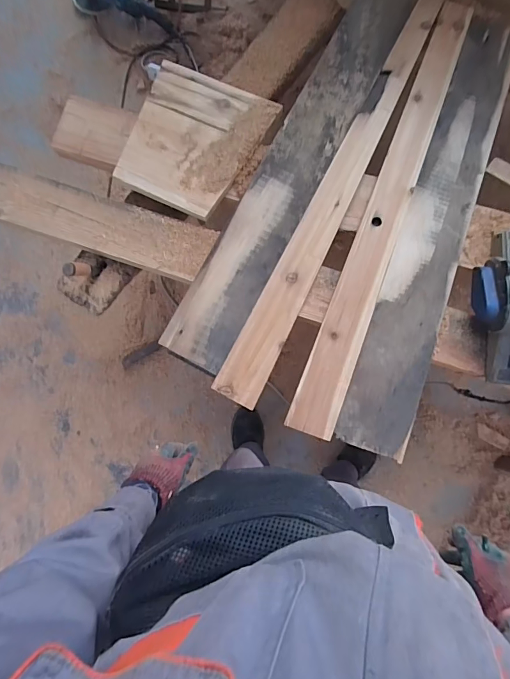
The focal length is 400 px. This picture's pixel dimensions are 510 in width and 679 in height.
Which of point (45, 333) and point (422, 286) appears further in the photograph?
point (45, 333)

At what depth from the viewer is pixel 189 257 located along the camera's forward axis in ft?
3.00

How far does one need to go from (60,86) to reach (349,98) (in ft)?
4.17

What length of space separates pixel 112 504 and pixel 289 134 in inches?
33.33

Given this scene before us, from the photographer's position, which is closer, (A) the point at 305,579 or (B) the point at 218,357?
(A) the point at 305,579

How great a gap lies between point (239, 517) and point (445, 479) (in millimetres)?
1243

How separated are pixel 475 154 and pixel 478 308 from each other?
0.36m

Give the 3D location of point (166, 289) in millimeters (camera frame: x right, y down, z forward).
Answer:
(-323, -183, 1446)

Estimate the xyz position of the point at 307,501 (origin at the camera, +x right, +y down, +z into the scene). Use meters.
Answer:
(0.046, 0.143, 0.347)

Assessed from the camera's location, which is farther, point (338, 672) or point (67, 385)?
point (67, 385)

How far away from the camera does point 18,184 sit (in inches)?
37.29

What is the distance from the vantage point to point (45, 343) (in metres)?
1.48

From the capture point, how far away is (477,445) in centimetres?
134.0

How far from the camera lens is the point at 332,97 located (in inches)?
36.54

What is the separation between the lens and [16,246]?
1509mm

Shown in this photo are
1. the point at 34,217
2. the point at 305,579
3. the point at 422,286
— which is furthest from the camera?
the point at 34,217

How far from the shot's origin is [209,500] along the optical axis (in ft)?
1.27

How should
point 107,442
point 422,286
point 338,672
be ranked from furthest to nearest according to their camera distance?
1. point 107,442
2. point 422,286
3. point 338,672

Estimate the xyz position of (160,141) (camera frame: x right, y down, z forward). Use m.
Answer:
(-0.222, -0.466, 0.931)

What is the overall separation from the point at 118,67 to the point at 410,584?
1.87 meters

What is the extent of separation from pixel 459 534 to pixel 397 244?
1.900 ft

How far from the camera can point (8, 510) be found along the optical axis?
143.6 cm

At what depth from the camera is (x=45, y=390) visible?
1.46 meters
